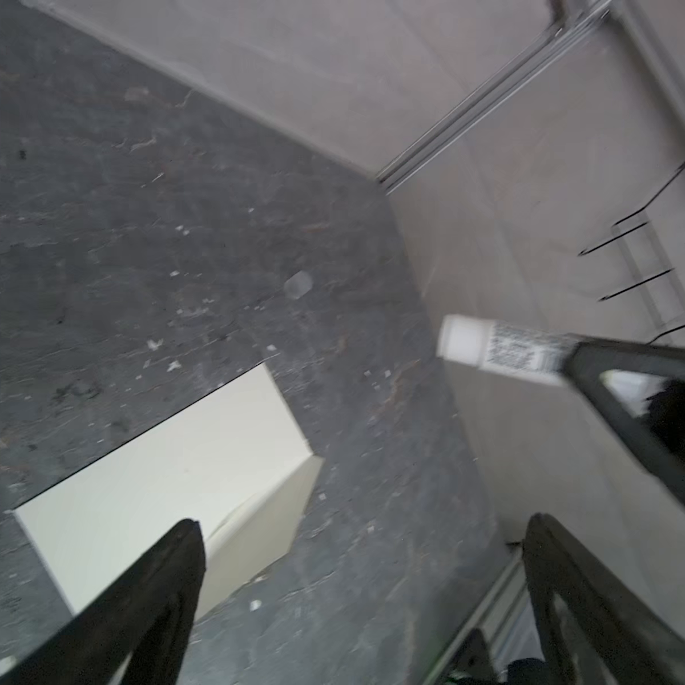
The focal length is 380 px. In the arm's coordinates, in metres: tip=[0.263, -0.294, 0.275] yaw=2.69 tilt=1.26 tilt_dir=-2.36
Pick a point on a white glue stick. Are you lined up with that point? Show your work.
White glue stick: at (501, 348)
Spot straight below the gripper: (58, 601)
Gap right in the image ≈ 0.084 m
Gap up in the image ≈ 0.088 m
Image right, in the arm's axes = (cos(yaw), sin(yaw)) = (cos(2.69), sin(2.69)) = (-0.900, 0.436)
Image up, in the arm's axes = (-sin(yaw), cos(yaw)) = (-0.436, -0.900)
Move = gap right × image right + gap up × image up = 0.084 × (-0.900, 0.436) + 0.088 × (-0.436, -0.900) = (-0.114, -0.043) m
Goal = tip + move = (0.263, -0.294) + (-0.114, -0.043) = (0.149, -0.337) m
Length of the move = √((-0.114)² + (-0.043)²) = 0.122 m
Lined up (within 0.02 m)? 0.122 ≥ 0.02, so no
